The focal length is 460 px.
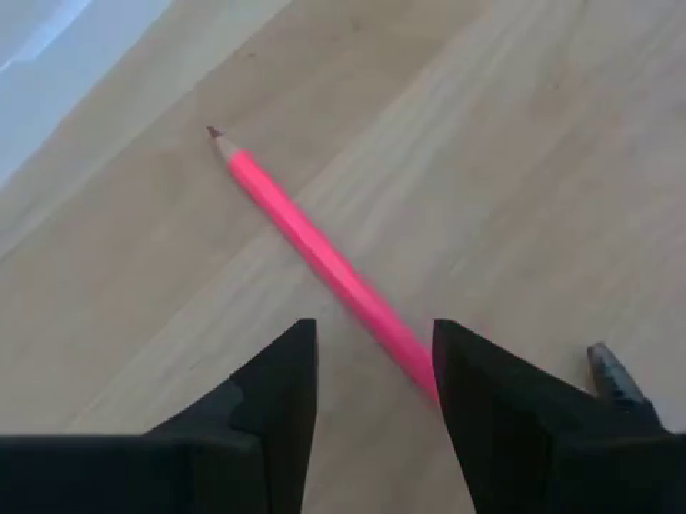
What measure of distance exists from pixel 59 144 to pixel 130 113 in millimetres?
22

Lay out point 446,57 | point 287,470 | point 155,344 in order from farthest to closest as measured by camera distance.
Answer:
point 446,57 → point 155,344 → point 287,470

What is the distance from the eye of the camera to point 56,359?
0.116 metres

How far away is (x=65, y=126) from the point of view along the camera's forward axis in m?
0.133

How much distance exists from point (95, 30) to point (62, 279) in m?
0.077

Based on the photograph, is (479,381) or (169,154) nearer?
(479,381)

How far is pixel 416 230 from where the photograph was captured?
13.0 cm

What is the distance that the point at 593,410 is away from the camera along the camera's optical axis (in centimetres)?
6.4

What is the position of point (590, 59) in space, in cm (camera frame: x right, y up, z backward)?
(7.9, 6.3, -14.8)

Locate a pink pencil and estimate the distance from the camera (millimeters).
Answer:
(302, 227), 127 millimeters

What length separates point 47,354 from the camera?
11.6 cm

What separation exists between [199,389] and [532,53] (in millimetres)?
141

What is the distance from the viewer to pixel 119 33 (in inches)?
5.52

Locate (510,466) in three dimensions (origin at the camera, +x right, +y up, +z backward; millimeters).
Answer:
(25, -32, -70)

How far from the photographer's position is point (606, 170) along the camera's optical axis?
5.44 inches

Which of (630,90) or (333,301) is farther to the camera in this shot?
(630,90)

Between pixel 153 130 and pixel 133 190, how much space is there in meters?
0.019

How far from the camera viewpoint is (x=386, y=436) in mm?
116
